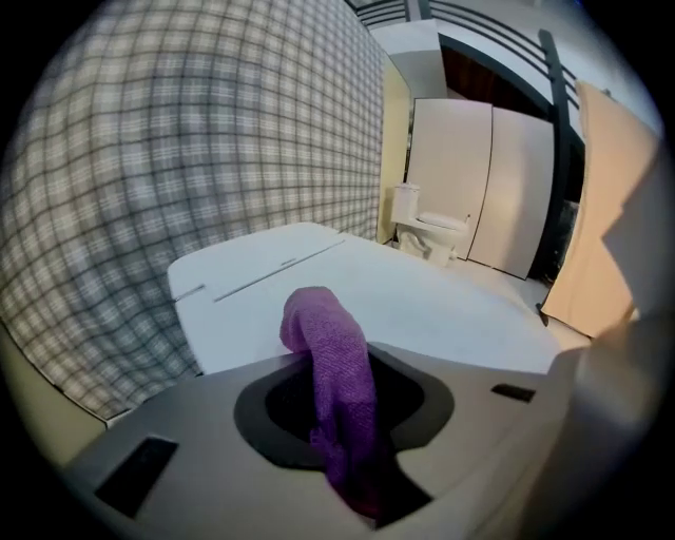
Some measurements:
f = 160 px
In camera coordinates, the flat lid seen at (x=444, y=307) has a depth of 21 centimetres.
The front-to-back separation from the cloth seen at (x=323, y=327) back to the spot at (x=336, y=133) is 50 centimetres.
The distance between the lens and the spot at (x=365, y=265) is 30 centimetres.
In this image, the spot at (x=465, y=174) is behind the spot at (x=274, y=300) by roughly 103 centimetres.
Comparing the spot at (x=330, y=396) and the spot at (x=447, y=145), the more distant object is the spot at (x=447, y=145).
The camera sees the spot at (x=341, y=353) at a depth of 8 centimetres.
